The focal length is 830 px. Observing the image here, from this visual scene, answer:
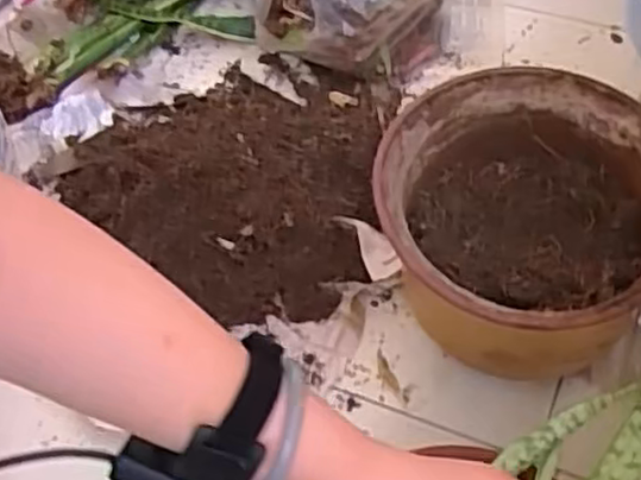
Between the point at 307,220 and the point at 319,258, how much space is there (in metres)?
0.045

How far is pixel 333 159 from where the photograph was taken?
920 mm

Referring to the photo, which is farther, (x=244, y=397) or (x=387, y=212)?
(x=387, y=212)

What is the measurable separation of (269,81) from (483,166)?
0.355 metres

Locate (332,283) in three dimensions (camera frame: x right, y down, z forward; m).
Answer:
(0.013, 0.043, 0.845)

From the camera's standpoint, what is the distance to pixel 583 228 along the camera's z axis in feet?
2.355

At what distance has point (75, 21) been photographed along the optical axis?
1.125 metres

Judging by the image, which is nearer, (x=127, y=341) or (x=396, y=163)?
(x=127, y=341)

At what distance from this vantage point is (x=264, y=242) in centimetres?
86.8

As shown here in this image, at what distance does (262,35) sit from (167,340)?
69.4 cm

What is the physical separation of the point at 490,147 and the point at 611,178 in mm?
118

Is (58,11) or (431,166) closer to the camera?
(431,166)

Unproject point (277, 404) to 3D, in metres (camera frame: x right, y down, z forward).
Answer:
(-0.019, 0.077, 0.400)

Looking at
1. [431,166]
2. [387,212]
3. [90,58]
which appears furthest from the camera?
[90,58]

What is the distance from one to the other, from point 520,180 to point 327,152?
0.241 meters

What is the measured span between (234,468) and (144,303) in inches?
3.54

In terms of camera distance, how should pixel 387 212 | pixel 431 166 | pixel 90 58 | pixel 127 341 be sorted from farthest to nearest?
pixel 90 58
pixel 431 166
pixel 387 212
pixel 127 341

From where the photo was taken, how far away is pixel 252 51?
42.09 inches

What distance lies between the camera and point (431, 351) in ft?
2.644

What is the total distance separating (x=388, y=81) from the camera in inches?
40.21

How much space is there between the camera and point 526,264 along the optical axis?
70.3 centimetres

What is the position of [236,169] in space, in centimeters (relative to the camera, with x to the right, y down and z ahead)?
(-8.7, -7.5, 88.3)

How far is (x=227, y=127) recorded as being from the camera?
0.937 metres
